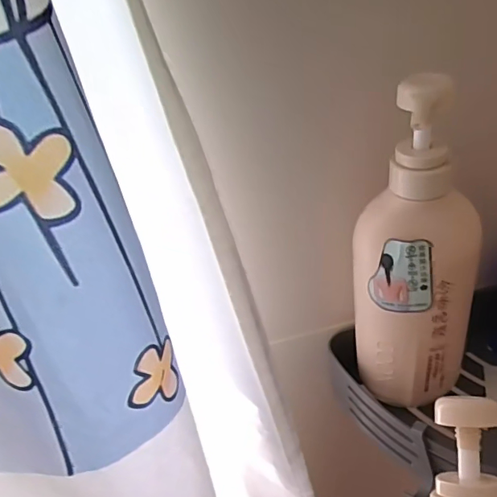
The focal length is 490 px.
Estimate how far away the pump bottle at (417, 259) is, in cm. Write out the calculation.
Opposite edges: (419, 72), (417, 407)
True size ≈ 22.7 cm
Size in the image = sqrt((419 - 417)^2 + (407 - 72)^2) = 335 px
Distance = focal length * true size / size in the image = 490 * 22.7 / 335 = 33.2 cm
